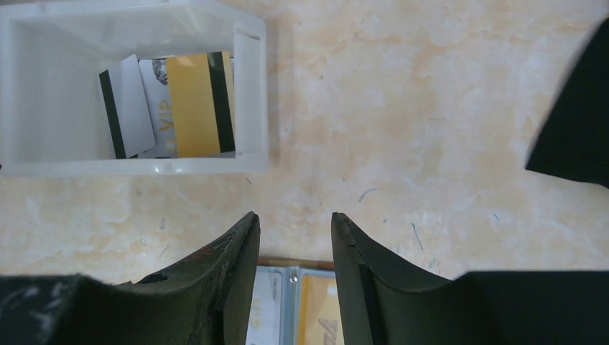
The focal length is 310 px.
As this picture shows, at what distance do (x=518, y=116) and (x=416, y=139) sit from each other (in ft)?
0.278

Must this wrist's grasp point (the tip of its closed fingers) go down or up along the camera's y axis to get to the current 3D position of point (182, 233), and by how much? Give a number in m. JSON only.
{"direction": "down", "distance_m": 0.033}

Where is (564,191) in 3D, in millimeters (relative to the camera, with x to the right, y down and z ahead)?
(213, 14, 251)

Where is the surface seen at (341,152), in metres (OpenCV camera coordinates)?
(0.032, -0.019, 0.269)

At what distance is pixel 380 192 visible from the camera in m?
0.266

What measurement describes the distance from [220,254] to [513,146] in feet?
0.854

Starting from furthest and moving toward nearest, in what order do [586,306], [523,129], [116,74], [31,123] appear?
[116,74]
[523,129]
[31,123]
[586,306]

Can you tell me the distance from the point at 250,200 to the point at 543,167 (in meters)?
0.244

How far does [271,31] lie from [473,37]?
0.172m

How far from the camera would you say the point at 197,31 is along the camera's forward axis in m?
0.250

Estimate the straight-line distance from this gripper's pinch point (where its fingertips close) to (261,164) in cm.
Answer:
11.2

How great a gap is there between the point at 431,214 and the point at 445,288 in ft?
0.783

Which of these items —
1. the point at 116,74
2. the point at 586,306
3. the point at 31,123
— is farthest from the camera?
the point at 116,74

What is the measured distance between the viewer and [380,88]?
0.870 feet

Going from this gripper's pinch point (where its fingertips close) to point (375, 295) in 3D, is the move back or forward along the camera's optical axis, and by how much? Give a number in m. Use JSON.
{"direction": "back", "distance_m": 0.083}

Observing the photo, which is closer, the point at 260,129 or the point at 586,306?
the point at 586,306

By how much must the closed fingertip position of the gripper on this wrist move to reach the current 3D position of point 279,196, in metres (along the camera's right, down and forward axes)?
(-0.018, -0.001, 0.125)

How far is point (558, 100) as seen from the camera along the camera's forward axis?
25.0cm

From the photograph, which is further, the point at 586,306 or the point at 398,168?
the point at 398,168

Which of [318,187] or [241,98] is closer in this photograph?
[241,98]

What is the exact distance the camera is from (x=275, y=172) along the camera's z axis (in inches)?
10.81

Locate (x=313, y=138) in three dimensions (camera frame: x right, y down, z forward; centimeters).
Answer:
(0.8, -3.1, 27.1)

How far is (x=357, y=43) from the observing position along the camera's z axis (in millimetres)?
267

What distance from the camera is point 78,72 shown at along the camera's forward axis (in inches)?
10.66

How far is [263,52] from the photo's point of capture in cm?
26.6

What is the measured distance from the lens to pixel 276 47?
0.274m

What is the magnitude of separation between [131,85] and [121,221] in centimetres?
12.6
